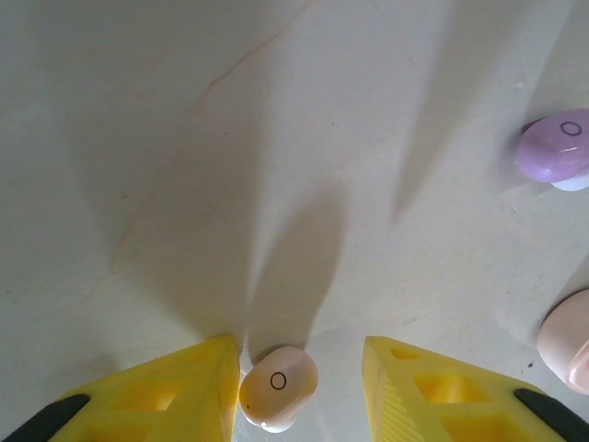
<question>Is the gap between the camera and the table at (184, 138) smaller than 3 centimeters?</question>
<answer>no</answer>
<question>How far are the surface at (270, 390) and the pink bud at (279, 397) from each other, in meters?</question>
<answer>0.003 meters</answer>
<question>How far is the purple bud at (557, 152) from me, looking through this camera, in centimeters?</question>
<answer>7.9 centimeters</answer>
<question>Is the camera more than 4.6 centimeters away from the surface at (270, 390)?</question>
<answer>yes</answer>
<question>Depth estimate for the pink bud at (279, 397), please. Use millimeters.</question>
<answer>89 millimeters</answer>
